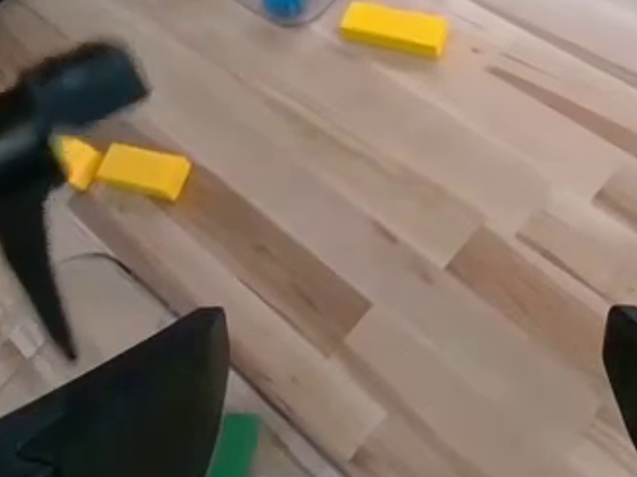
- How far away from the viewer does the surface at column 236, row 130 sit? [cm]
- The depth is 47.4 centimeters.
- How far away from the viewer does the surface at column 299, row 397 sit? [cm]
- The depth is 38.7 centimeters.
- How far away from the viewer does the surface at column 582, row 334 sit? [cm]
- The depth is 35.9 centimeters.
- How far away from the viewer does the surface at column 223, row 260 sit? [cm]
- The depth is 43.6 centimeters.
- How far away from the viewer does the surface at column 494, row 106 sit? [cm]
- The depth is 42.9 centimeters.
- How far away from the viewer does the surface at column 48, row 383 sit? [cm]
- The depth is 43.3 centimeters.
